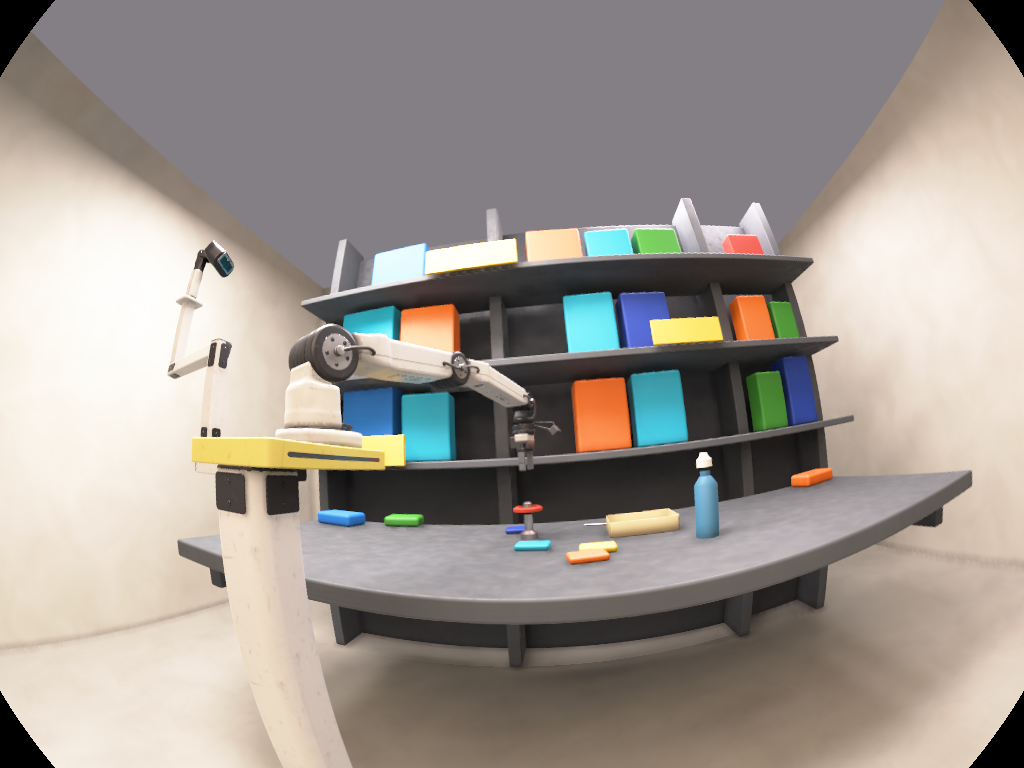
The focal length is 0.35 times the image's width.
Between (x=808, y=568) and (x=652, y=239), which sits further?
(x=652, y=239)

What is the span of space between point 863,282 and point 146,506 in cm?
488.1

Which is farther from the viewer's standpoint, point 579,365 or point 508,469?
point 508,469

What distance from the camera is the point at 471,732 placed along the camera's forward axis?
2.723ft

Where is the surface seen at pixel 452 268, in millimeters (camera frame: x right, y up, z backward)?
(-253, 490, -1461)

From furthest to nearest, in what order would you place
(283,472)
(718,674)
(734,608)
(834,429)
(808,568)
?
1. (834,429)
2. (734,608)
3. (718,674)
4. (808,568)
5. (283,472)

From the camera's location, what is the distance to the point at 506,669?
1.29m

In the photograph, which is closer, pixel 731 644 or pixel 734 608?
pixel 731 644

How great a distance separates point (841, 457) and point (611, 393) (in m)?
2.48

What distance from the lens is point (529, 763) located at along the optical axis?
661 millimetres

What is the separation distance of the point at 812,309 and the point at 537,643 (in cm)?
333.5

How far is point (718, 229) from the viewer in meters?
1.85

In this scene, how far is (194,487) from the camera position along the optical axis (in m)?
1.59

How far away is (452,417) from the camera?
61.78 inches

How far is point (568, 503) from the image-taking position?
5.390 ft

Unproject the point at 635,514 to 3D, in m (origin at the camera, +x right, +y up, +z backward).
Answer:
(0.380, -0.401, -1.013)

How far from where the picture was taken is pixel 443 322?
62.66 inches

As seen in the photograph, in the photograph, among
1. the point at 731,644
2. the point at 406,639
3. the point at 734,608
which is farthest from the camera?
the point at 406,639

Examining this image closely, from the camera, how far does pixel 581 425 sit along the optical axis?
55.78 inches

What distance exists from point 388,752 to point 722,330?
7.217 feet

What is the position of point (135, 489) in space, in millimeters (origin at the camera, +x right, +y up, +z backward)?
(-2073, -581, -1133)

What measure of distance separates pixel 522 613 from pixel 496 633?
1.37 m

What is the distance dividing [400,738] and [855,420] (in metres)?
3.41
